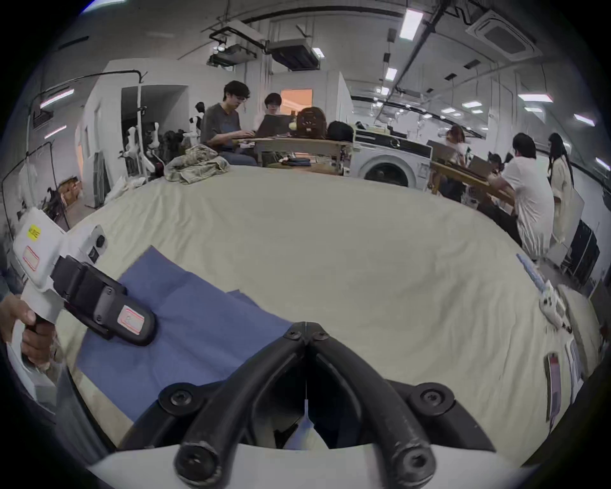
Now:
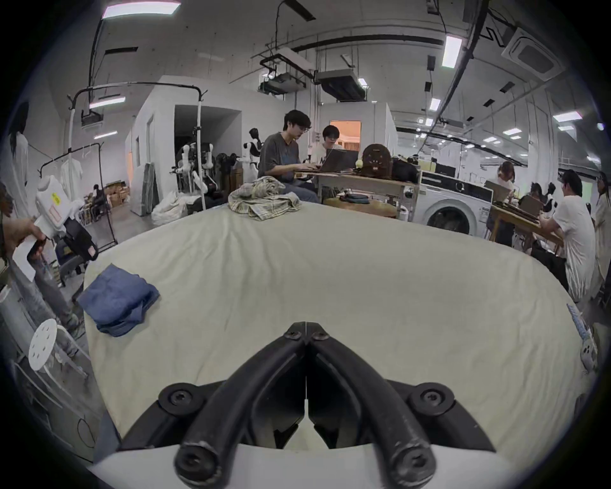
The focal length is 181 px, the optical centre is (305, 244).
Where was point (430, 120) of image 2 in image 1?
[386, 89]
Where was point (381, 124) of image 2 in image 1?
[333, 92]
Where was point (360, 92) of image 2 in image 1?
[313, 61]
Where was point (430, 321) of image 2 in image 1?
[310, 243]
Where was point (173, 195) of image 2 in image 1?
[123, 180]
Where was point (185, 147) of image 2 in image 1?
[131, 129]
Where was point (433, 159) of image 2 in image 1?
[389, 127]
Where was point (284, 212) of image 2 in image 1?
[211, 174]
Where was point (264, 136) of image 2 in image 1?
[212, 109]
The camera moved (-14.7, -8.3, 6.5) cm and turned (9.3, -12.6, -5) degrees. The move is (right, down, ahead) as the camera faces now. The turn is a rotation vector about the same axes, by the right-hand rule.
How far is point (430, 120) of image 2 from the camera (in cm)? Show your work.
Match in image 1: (386, 89)
Lens distortion: too large to triangulate
Estimated depth ~ 489.9 cm
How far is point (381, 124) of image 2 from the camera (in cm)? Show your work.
Match in image 1: (333, 92)
Lens distortion: too large to triangulate
Estimated depth ~ 463.4 cm
